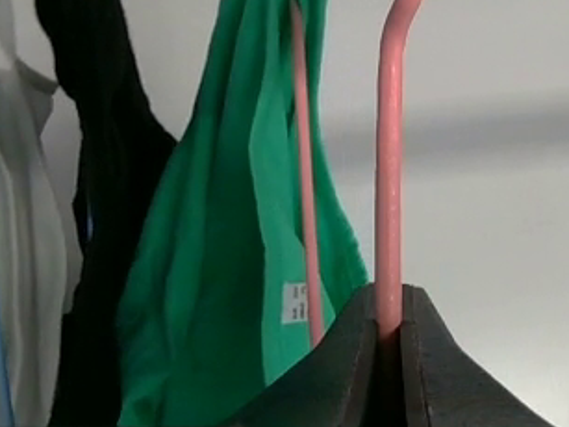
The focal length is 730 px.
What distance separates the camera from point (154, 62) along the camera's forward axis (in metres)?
0.60

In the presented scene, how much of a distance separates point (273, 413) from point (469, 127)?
21.05 inches

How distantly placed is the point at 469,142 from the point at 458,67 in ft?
0.22

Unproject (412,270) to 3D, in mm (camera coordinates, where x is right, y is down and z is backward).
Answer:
(100, 44, -557)

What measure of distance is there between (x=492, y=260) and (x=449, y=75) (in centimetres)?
16.1

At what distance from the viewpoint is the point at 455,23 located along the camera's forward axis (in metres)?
0.61

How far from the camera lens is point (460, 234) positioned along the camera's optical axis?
1.847 feet

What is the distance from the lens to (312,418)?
8.1 cm

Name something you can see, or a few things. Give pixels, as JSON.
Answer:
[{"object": "pink hanger", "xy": [391, 129]}]

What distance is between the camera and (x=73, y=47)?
11.96 inches

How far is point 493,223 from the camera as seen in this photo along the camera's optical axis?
565mm

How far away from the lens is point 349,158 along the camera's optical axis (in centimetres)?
58.1

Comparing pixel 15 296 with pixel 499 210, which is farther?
pixel 499 210

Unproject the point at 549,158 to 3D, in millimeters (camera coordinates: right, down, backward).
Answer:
(219, -45, -579)

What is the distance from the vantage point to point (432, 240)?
56.2cm

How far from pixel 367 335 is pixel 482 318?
0.46 meters
